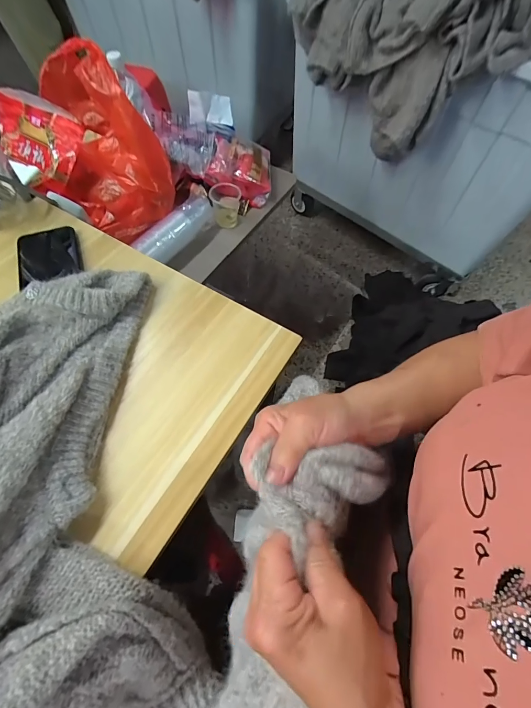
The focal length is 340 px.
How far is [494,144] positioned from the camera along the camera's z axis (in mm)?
860

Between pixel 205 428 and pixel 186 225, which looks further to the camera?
pixel 186 225

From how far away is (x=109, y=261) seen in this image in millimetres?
499

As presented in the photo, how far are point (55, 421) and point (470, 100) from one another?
1.041m

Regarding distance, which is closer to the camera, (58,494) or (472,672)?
(472,672)

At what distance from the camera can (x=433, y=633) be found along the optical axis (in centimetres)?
19.0

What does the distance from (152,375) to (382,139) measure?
93.0 cm

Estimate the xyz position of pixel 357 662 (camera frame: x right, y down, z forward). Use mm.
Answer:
(46, 155, 171)

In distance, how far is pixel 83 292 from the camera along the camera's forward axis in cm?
40.1

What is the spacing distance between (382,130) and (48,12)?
1.335m

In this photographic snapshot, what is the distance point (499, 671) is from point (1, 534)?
1.137ft

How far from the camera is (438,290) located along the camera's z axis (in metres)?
1.275

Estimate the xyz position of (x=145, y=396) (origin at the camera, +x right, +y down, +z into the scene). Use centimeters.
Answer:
(-13.9, 4.9, 39.4)

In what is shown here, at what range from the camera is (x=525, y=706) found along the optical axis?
14.5 cm

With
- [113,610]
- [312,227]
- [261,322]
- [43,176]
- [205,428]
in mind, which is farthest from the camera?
[312,227]

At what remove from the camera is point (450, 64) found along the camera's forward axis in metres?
0.715

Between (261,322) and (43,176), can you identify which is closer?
(261,322)

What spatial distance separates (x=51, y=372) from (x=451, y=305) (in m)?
1.057

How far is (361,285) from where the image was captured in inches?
54.05

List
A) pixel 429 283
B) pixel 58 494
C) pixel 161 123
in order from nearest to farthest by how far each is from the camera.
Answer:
pixel 58 494
pixel 161 123
pixel 429 283

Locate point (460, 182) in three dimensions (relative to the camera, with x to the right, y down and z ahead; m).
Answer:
(0.580, -0.511, 1.015)

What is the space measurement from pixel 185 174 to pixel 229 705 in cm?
85.8

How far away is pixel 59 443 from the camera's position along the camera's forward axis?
33.2 centimetres
